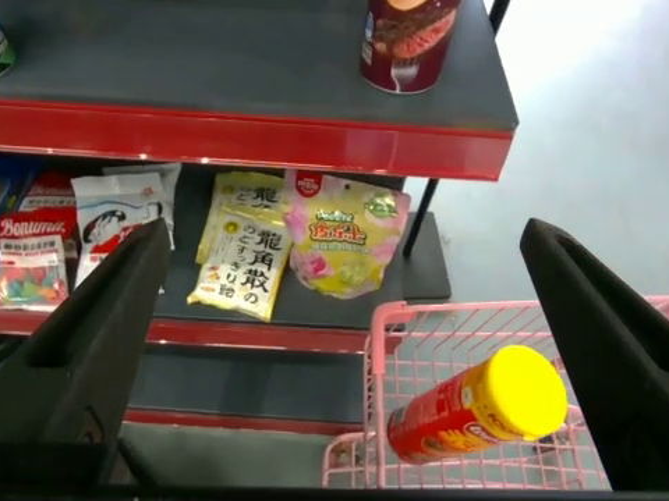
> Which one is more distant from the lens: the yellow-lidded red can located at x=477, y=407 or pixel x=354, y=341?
pixel x=354, y=341
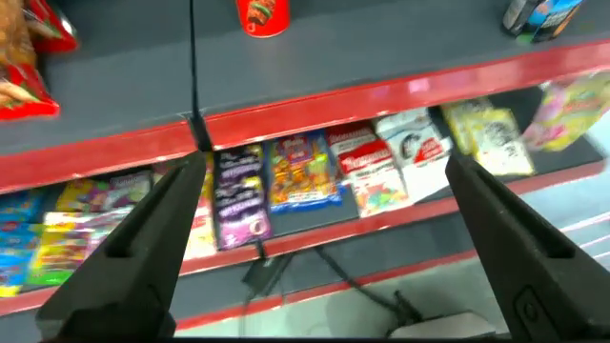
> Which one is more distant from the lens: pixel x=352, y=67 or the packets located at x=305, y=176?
the packets located at x=305, y=176
